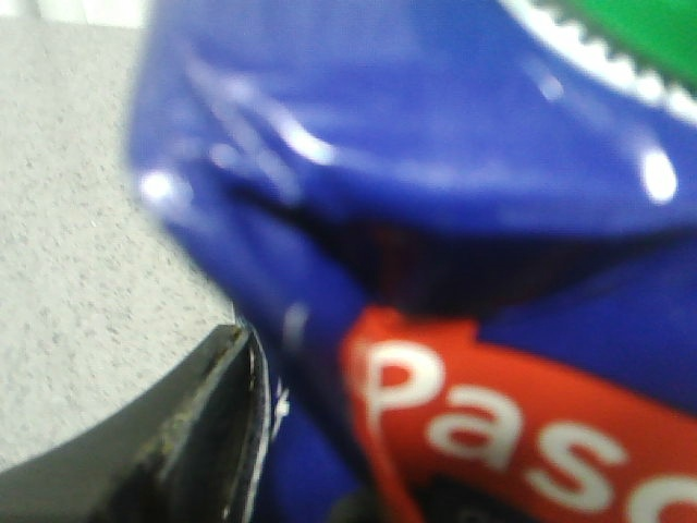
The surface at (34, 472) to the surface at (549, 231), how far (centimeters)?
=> The distance is about 20.0 cm.
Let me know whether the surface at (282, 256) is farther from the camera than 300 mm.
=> No.
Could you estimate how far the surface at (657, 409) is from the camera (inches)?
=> Somewhere near 4.6 in.
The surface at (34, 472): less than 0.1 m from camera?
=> Yes.
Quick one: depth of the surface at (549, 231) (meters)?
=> The camera is 0.220 m from the surface at (549, 231).
